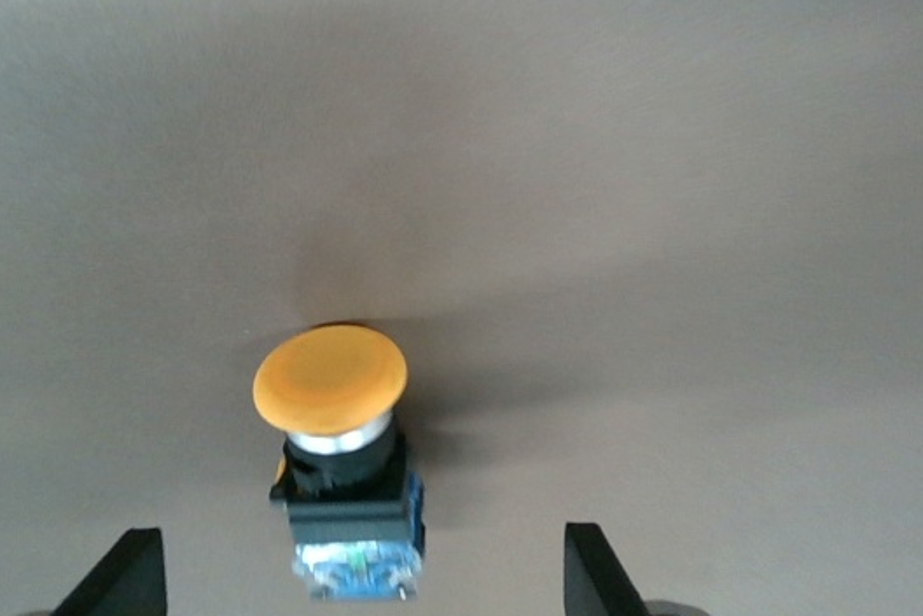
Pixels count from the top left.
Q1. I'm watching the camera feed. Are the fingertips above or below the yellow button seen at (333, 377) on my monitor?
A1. Below.

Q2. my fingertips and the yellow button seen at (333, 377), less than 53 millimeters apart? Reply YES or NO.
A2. YES.

